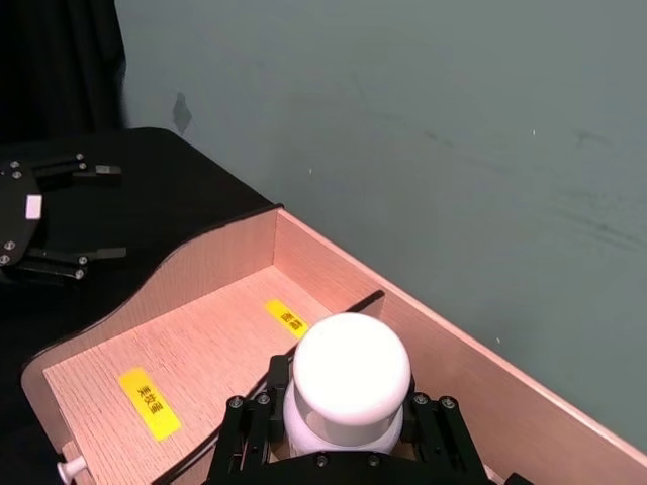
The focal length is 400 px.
- The surface at (247,226) from the surface at (49,44), distance? A rough figure will do.
- 29 in
- Of the surface at (359,199) and the surface at (247,226), which has the smaller depth?
- the surface at (247,226)
- What's the 3D distance the surface at (433,308) to the surface at (224,110)? A rough figure will do.
- 17 in
- The surface at (328,167) is how far from the camera? A rough figure will do.
- 19 in
- whats closer to the camera the surface at (49,44) or the surface at (433,308)
- the surface at (433,308)
- depth from camera for the surface at (264,234)
A rough figure will do.
- 12 in
